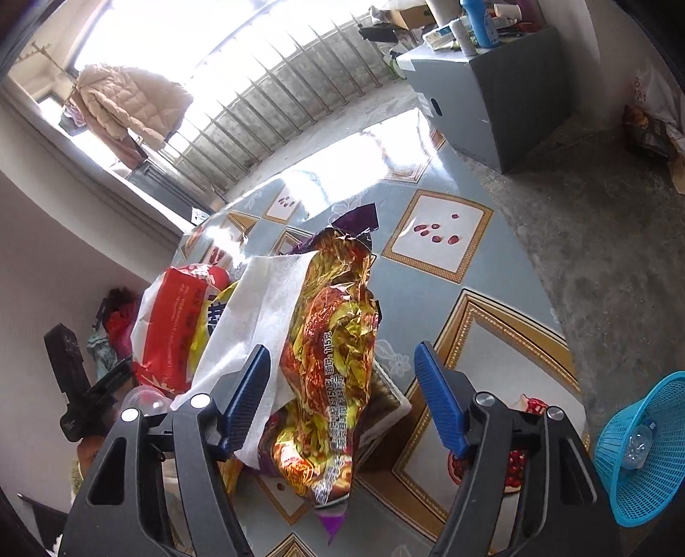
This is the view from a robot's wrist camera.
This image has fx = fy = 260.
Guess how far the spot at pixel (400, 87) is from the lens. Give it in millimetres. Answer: around 1420 mm
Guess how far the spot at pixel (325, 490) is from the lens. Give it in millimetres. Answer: around 81 mm
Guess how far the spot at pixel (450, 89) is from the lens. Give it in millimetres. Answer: around 579 mm
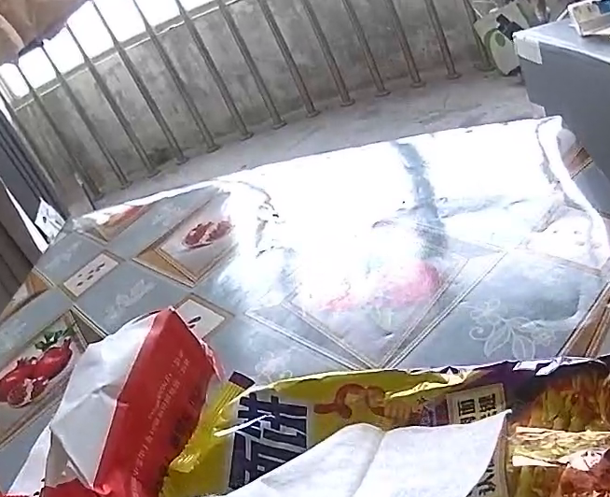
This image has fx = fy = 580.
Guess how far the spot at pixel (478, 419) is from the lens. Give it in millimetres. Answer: around 209 mm
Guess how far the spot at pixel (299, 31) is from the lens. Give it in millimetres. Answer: around 2221 mm
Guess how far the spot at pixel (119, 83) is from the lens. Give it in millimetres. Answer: around 2334 mm
